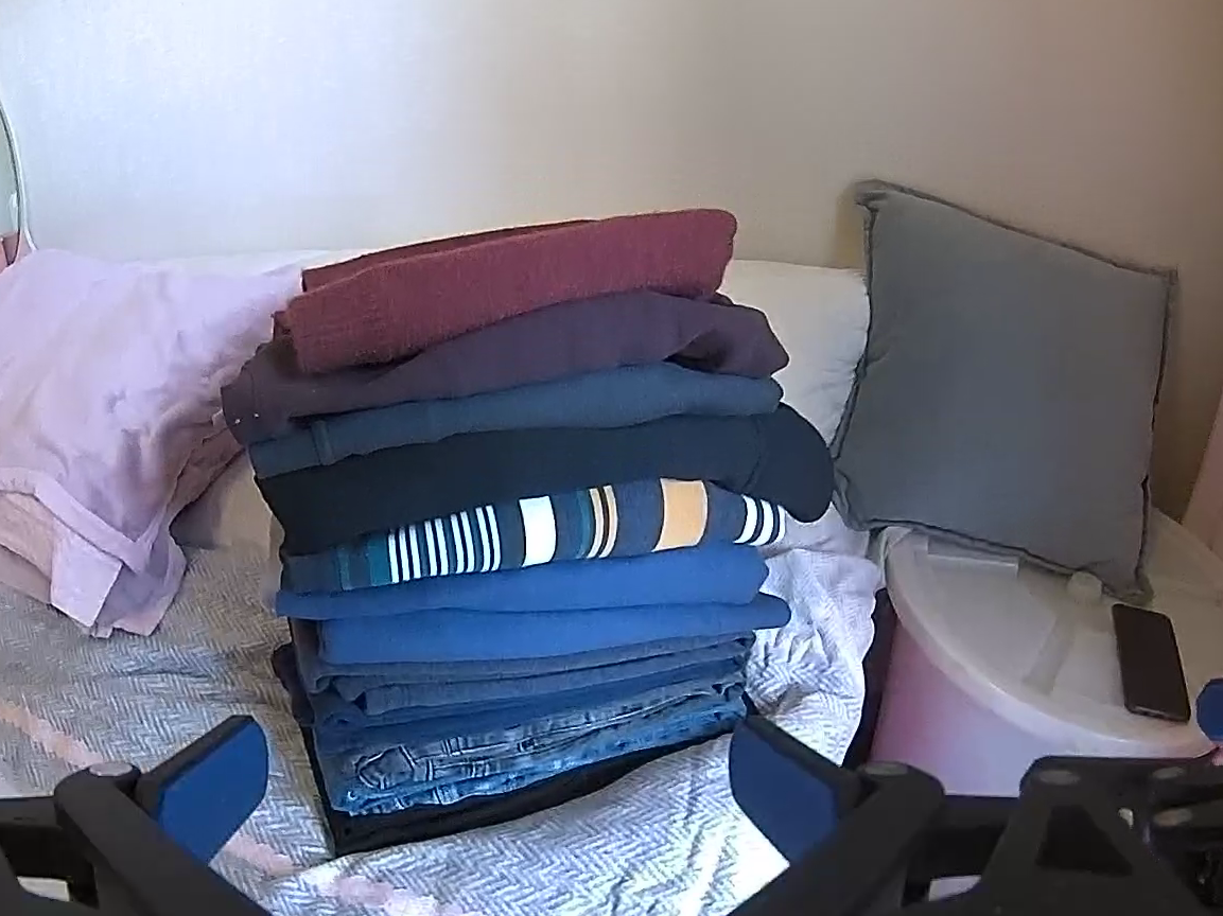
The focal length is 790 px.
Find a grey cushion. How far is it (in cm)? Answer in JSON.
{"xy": [1000, 410], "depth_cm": 71.3}
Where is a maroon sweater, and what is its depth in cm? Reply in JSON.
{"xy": [387, 305], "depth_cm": 41.2}
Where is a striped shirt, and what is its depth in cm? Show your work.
Pixel: (647, 515)
Opposite edges: (285, 558), (775, 505)
Span in pixels = sqrt((775 - 285)^2 + (558 - 505)^2) = 493 px
Physical span ≈ 31.0 cm
Depth = focal length * physical span / span in pixels = 790 * 31.0 / 493 = 49.7 cm
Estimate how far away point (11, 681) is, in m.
0.707
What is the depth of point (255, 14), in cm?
100.7
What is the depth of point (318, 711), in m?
0.502
